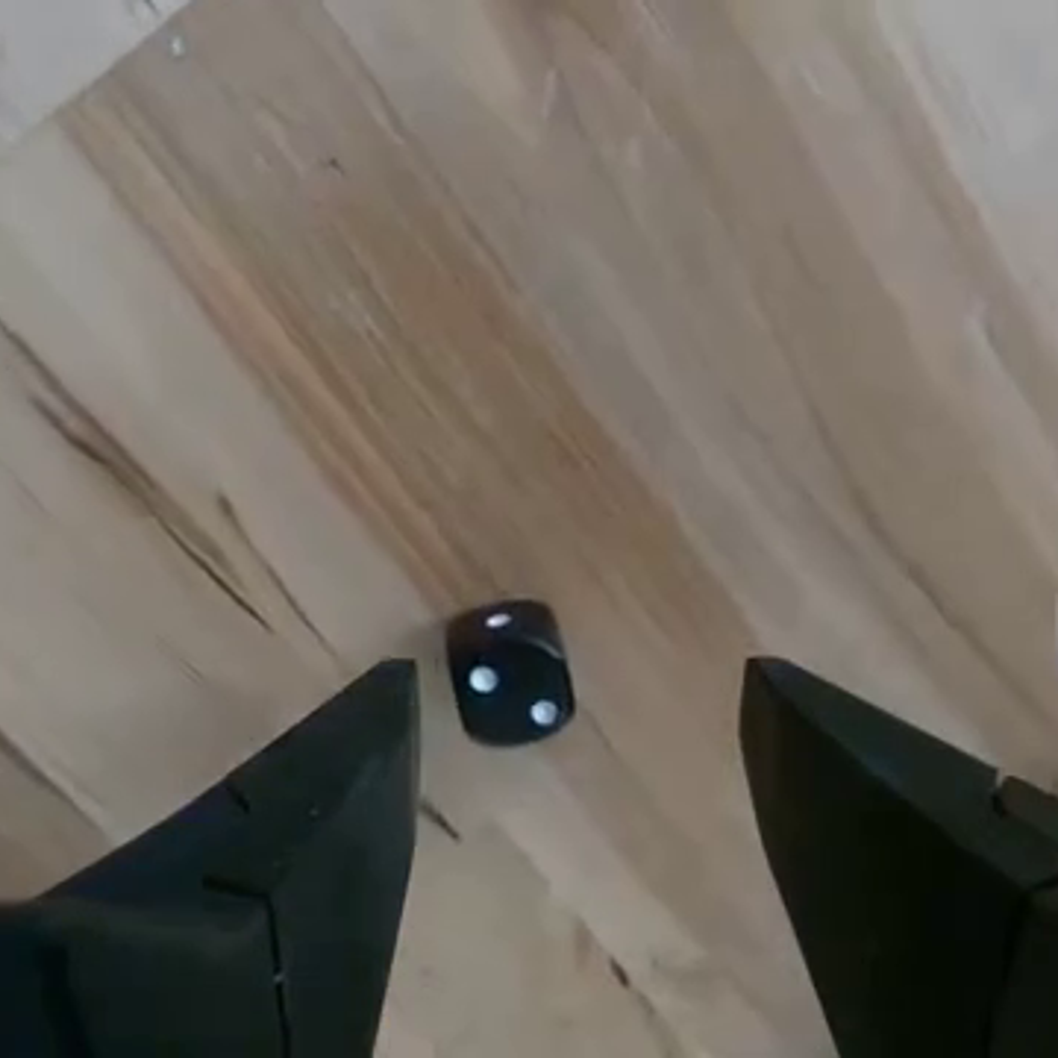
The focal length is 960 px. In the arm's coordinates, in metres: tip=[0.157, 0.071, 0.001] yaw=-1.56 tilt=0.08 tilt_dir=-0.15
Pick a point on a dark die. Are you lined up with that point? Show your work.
Dark die: at (509, 674)
Going straight down, the gripper lands at: (583, 629)
Error right in the picture ≈ -0.010 m
Error up in the picture ≈ -0.001 m
Picture right, in the arm's axes = (cos(yaw), sin(yaw)) = (cos(-1.56), sin(-1.56)) = (0.011, -1.000)
Picture up, in the arm's axes = (-sin(yaw), cos(yaw)) = (1.000, 0.011)
Move = error right * picture right + error up * picture up = -0.010 * (0.011, -1.000) + (-0.001) * (1.000, 0.011) = (-0.001, 0.010) m
New position = tip + move = (0.157, 0.071) + (-0.001, 0.010) = (0.156, 0.081) m
Length of the move = sqrt((-0.001)^2 + 0.010^2) = 0.010 m
Lined up (within 0.02 m)? 0.010 < 0.02, so yes
